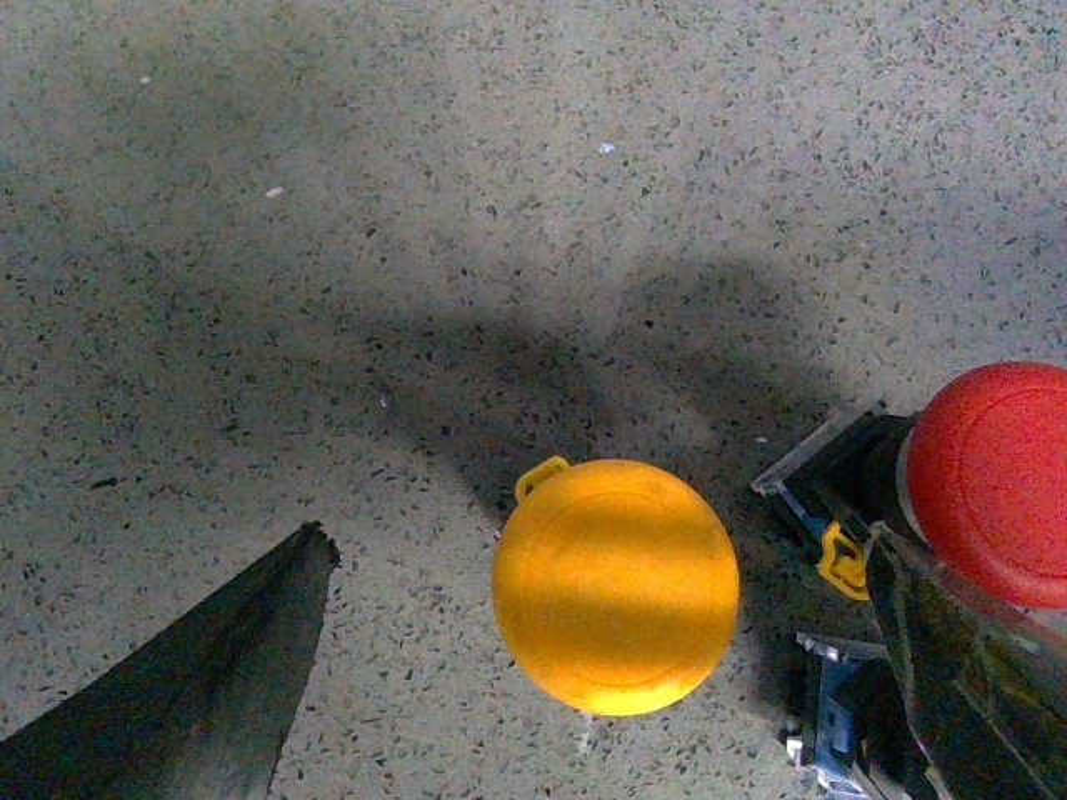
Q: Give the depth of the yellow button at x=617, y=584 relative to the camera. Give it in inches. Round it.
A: Around 4 in.
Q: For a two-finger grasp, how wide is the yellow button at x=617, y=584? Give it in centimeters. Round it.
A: Close to 4 cm.
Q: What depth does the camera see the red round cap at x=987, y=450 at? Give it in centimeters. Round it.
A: Close to 10 cm.
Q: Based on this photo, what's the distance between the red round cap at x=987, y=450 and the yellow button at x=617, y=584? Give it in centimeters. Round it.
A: About 6 cm, straight-line.
